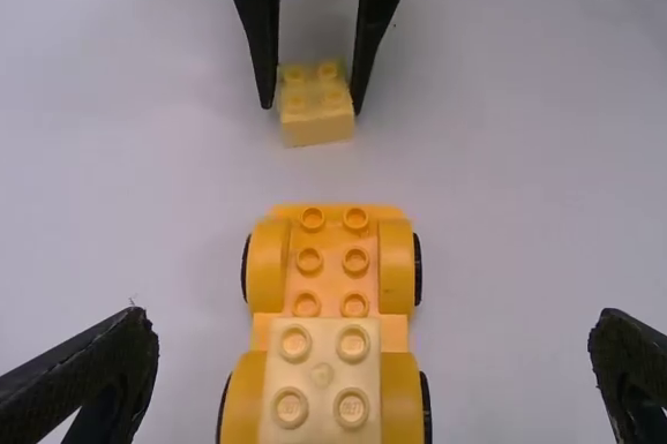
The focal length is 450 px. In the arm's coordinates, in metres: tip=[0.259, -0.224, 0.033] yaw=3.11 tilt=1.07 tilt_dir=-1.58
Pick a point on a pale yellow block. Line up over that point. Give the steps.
Pale yellow block: at (320, 388)
Where the gripper would land: (375, 369)
Gap right in the picture ≈ -0.015 m
Gap up in the picture ≈ -0.005 m
Picture right, in the arm's axes = (cos(yaw), sin(yaw)) = (cos(3.11), sin(3.11)) = (-1.000, 0.032)
Picture up, in the arm's axes = (-sin(yaw), cos(yaw)) = (-0.032, -1.000)
Move = gap right · picture right + gap up · picture up = -0.015 · (-1.000, 0.032) + (-0.005) · (-0.032, -1.000) = (0.015, 0.005) m
Goal = tip + move = (0.259, -0.224) + (0.015, 0.005) = (0.274, -0.219) m
Length of the move = √(0.015² + 0.005²) = 0.016 m
Lined up to begin with (within 0.02 m)? 0.016 < 0.02, so yes
